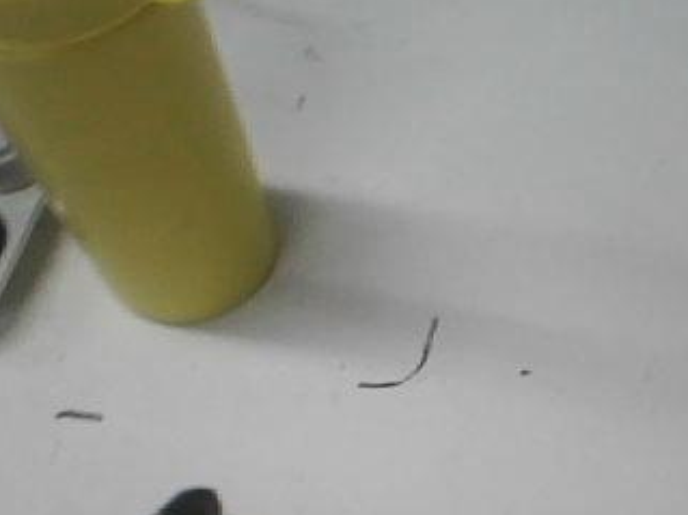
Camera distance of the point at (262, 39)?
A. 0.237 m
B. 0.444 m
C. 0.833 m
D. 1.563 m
B. 0.444 m
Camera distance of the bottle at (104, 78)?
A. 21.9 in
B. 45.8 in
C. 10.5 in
C. 10.5 in
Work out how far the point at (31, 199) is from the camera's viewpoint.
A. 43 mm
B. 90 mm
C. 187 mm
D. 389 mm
D. 389 mm
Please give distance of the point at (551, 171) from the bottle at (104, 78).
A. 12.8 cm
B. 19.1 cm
B. 19.1 cm
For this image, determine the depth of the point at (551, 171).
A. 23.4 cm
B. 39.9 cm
B. 39.9 cm
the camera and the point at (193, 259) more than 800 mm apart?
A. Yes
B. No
B. No
